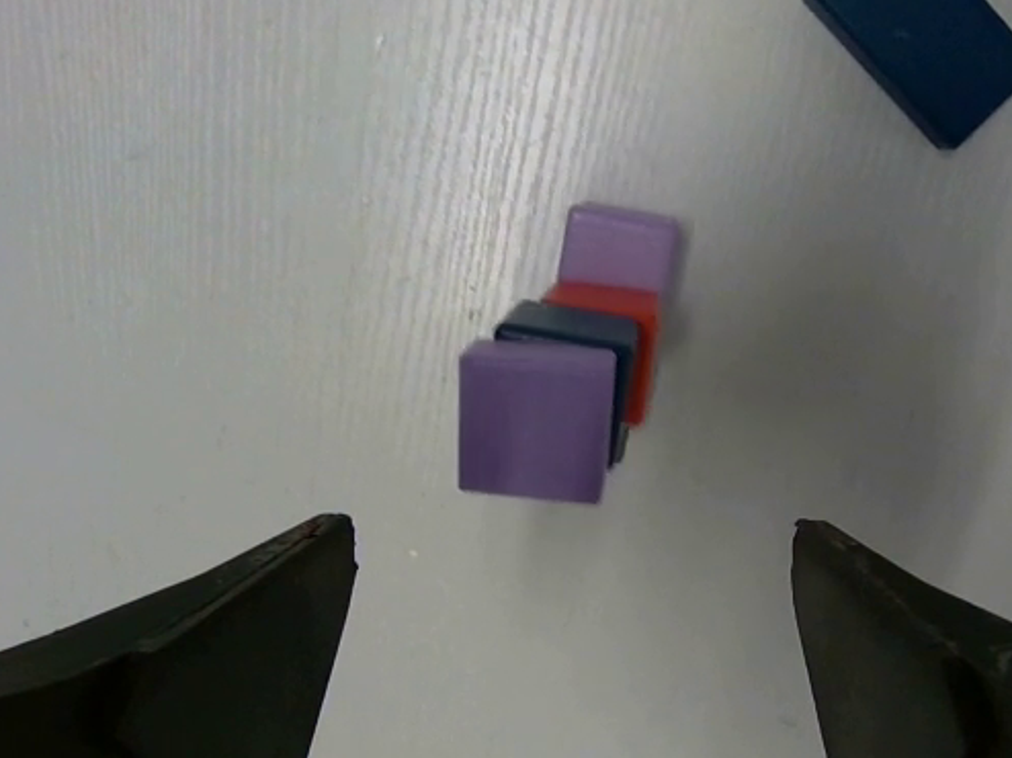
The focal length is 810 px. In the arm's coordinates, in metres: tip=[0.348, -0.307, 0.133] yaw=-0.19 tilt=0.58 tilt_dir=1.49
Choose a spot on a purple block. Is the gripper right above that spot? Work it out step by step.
Purple block: at (533, 398)
Spot straight below the gripper: (577, 504)
Offset right in the image ≈ -0.008 m
Offset up in the image ≈ 0.022 m
Image right, in the arm's axes = (cos(yaw), sin(yaw)) = (cos(-0.19), sin(-0.19)) = (0.982, -0.189)
Image up, in the arm's axes = (-sin(yaw), cos(yaw)) = (0.189, 0.982)
Move = offset right * image right + offset up * image up = -0.008 * (0.982, -0.189) + 0.022 * (0.189, 0.982) = (-0.004, 0.023) m
New position = tip + move = (0.348, -0.307) + (-0.004, 0.023) = (0.344, -0.284) m
Length of the move = sqrt((-0.004)^2 + 0.023^2) = 0.023 m
Lined up (within 0.02 m)? 0.023 >= 0.02, so no
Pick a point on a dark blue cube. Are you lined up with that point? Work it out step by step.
Dark blue cube: at (902, 7)
Spot straight below the gripper: (577, 504)
Offset right in the image ≈ 0.078 m
Offset up in the image ≈ 0.108 m
Image right, in the arm's axes = (cos(yaw), sin(yaw)) = (cos(-0.19), sin(-0.19)) = (0.982, -0.189)
Image up, in the arm's axes = (-sin(yaw), cos(yaw)) = (0.189, 0.982)
Move = offset right * image right + offset up * image up = 0.078 * (0.982, -0.189) + 0.108 * (0.189, 0.982) = (0.097, 0.091) m
New position = tip + move = (0.348, -0.307) + (0.097, 0.091) = (0.445, -0.216) m
Length of the move = sqrt(0.097^2 + 0.091^2) = 0.133 m
Lined up (within 0.02 m)? 0.133 >= 0.02, so no
